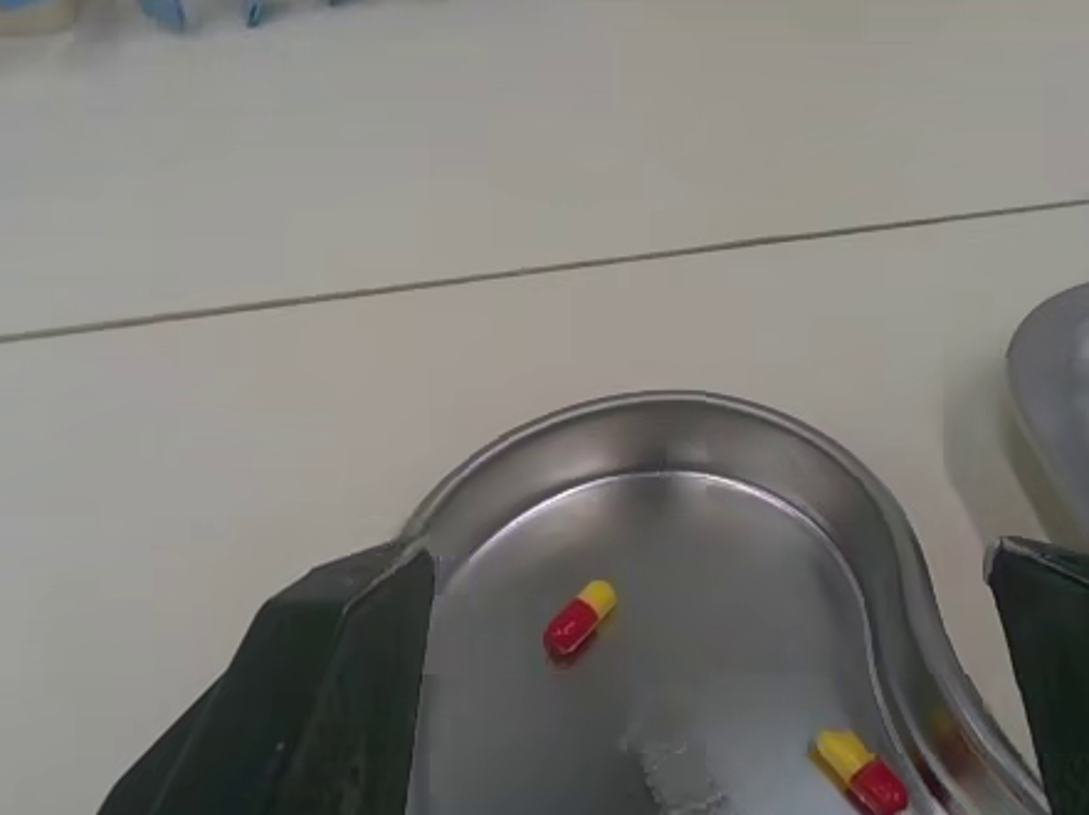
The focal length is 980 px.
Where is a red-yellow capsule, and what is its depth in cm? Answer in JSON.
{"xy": [850, 761], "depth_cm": 18.6}
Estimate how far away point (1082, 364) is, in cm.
24.3
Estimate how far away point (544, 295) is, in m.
0.29
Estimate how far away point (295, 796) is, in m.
0.06
